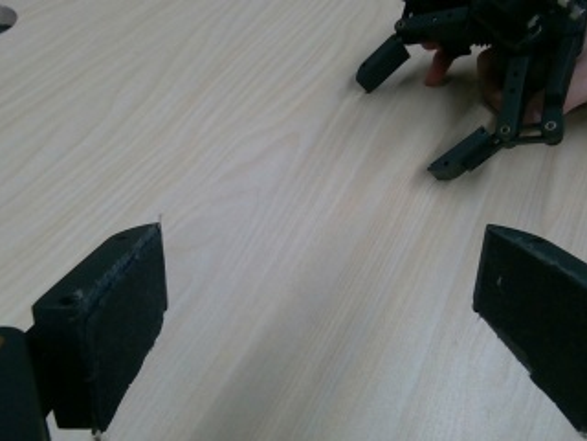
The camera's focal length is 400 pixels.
Question: Who's closer to the camera, the spot at x=94, y=350 or the spot at x=479, y=169?
Answer: The spot at x=94, y=350

Question: Is the spot at x=505, y=158 or the spot at x=167, y=260 the nearer one?
Answer: The spot at x=167, y=260

Question: Find the distance between the spot at x=233, y=305 and the camera. Answer in cm.
Answer: Roughly 21.0cm

Question: Of the spot at x=68, y=318 and the spot at x=188, y=87, which is a longer way from the camera?
Answer: The spot at x=188, y=87

Question: Straight-line distance, the spot at x=479, y=169 to the spot at x=94, y=350 in cm?
Answer: Roughly 27.1cm

